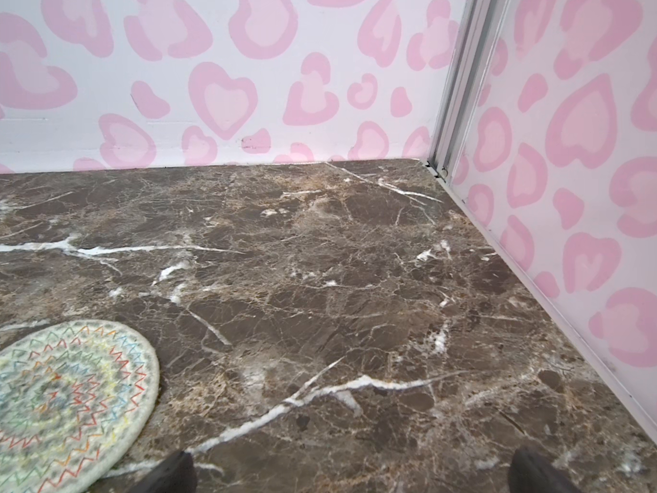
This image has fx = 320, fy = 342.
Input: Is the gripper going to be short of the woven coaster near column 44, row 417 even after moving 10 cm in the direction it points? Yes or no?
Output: No.
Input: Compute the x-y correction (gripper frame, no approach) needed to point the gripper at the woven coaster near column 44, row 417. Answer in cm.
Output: 16 cm left and 5 cm down.
